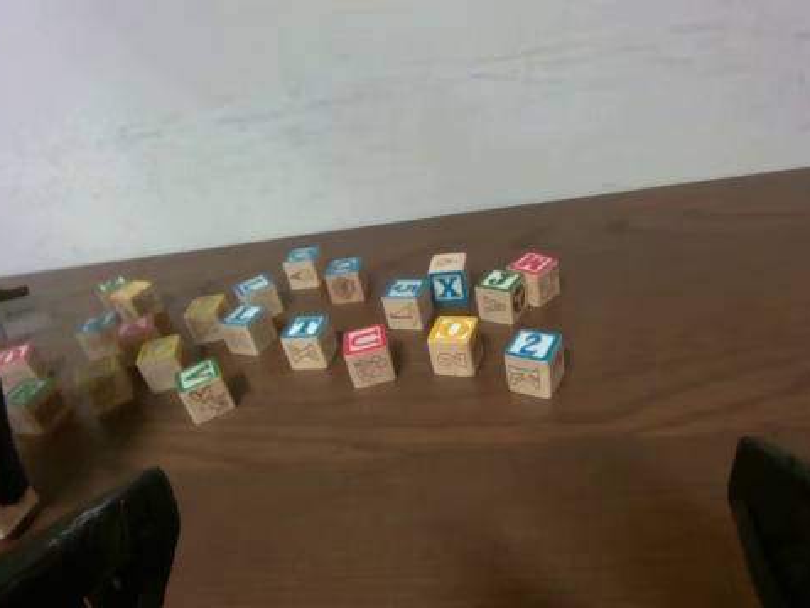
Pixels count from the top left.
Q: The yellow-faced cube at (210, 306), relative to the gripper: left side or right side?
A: Left, no doubt.
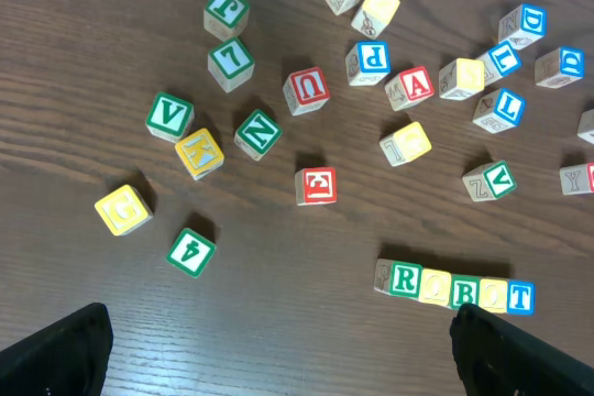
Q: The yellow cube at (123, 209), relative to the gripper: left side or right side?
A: Left, no doubt.
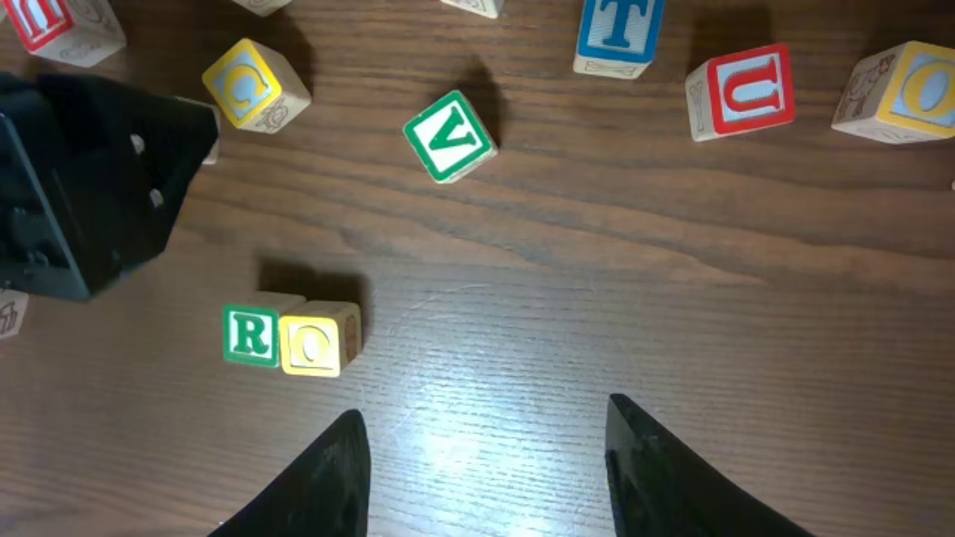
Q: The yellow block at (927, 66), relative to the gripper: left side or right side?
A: Right, no doubt.
